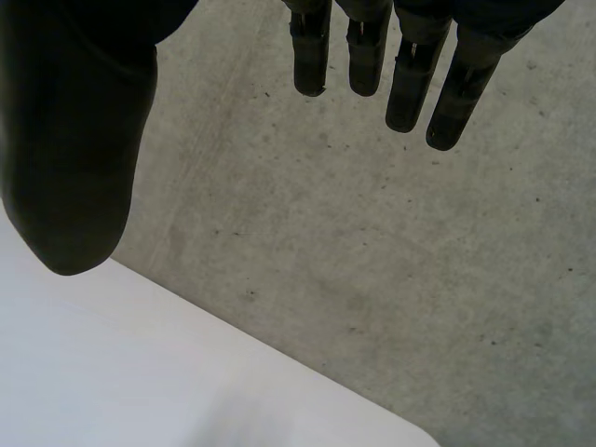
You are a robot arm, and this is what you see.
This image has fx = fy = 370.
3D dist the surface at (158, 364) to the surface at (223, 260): 0.241 m
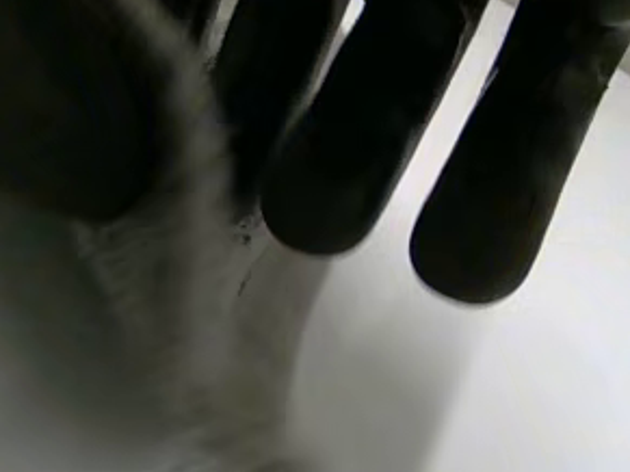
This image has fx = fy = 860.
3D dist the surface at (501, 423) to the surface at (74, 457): 0.093 m
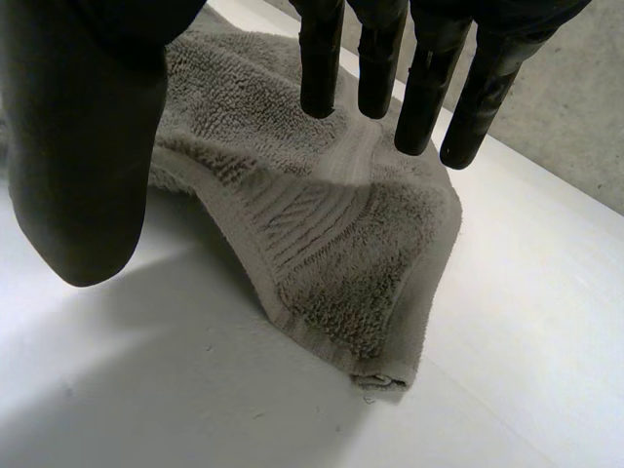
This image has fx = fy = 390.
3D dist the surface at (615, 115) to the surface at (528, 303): 0.460 m
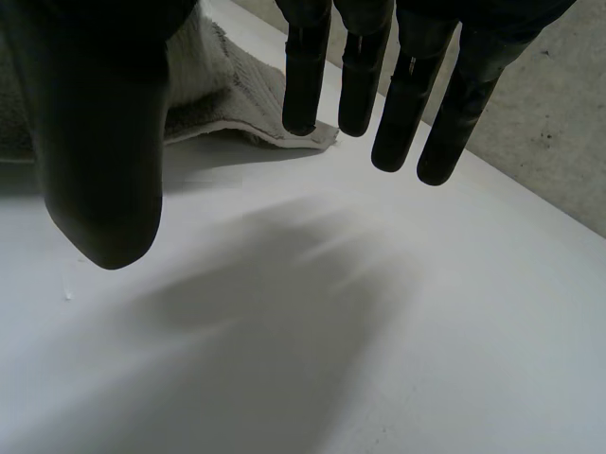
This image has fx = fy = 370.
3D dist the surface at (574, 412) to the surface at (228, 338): 0.186 m
